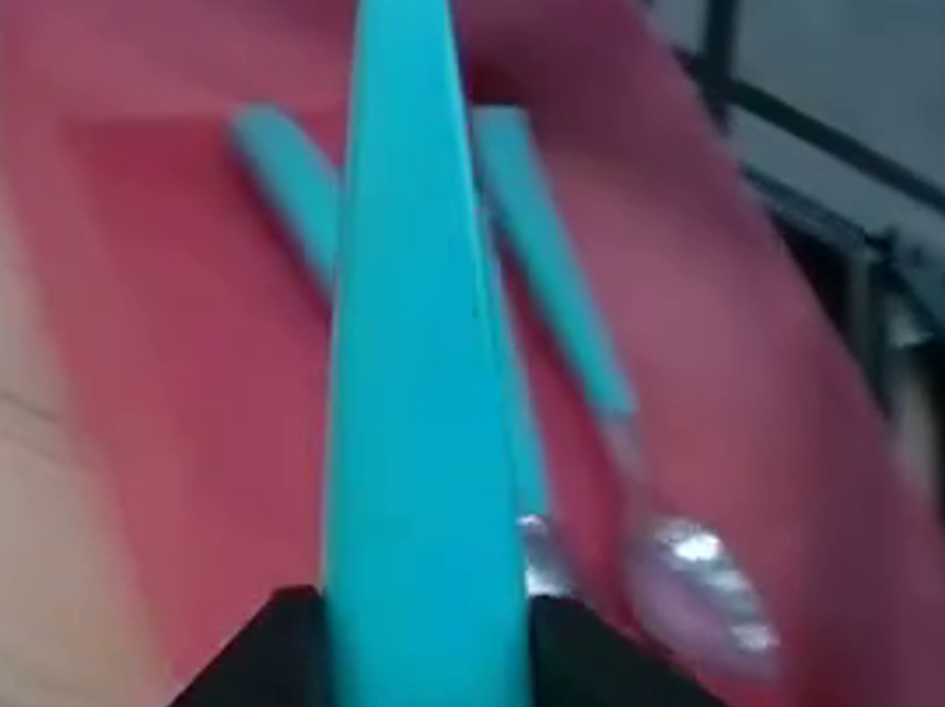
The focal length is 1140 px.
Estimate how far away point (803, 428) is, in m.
0.319
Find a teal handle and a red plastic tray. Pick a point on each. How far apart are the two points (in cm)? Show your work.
Teal handle: at (425, 537), depth ≈ 10.2 cm
Red plastic tray: at (169, 5), depth ≈ 29.2 cm
Offset across the image ≈ 13.2 cm
Depth offset = 29.2 − 10.2 = 19.0 cm
Straight-line distance = √(offset across the image² + depth offset²) = √(13.2² + 19.0²) = 23.1 cm
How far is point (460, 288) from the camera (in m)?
0.118
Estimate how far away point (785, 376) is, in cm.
32.2
